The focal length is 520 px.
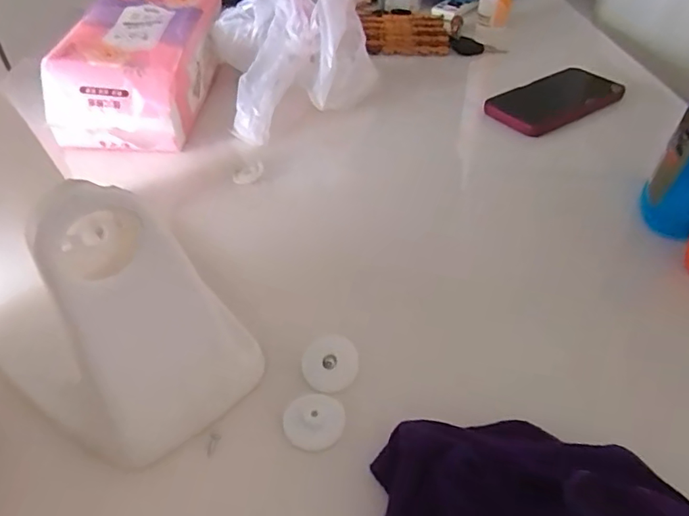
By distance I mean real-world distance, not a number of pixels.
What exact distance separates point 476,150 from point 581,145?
108mm

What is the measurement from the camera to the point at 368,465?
0.938 feet

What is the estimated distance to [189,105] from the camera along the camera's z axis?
571 millimetres

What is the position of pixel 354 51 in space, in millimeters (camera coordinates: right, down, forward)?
(11, -239, 597)

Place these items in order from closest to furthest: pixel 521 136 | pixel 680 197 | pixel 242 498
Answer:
pixel 242 498 → pixel 680 197 → pixel 521 136

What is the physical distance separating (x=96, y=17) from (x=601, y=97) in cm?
57.2

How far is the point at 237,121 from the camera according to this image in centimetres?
53.9

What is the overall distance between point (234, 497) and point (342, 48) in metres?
0.474

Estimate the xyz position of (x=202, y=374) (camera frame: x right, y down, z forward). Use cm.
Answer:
(-8.1, 6.6, 29.3)

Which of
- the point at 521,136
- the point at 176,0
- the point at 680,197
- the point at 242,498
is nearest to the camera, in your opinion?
the point at 242,498

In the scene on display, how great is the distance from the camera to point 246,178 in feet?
1.637

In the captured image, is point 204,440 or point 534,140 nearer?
point 204,440

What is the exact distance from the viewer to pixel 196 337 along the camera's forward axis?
281 mm

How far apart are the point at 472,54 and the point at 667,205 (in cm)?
38.9

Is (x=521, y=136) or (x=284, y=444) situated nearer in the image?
(x=284, y=444)

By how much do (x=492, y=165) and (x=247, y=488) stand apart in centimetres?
43.0

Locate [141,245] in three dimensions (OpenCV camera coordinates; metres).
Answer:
(-0.090, -0.005, 0.228)

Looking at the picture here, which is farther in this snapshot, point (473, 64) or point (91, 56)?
point (473, 64)

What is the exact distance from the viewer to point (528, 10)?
0.852 meters

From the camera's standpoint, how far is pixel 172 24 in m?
0.569

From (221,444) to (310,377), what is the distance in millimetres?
65

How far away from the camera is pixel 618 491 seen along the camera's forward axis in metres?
0.244

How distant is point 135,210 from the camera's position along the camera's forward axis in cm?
21.6
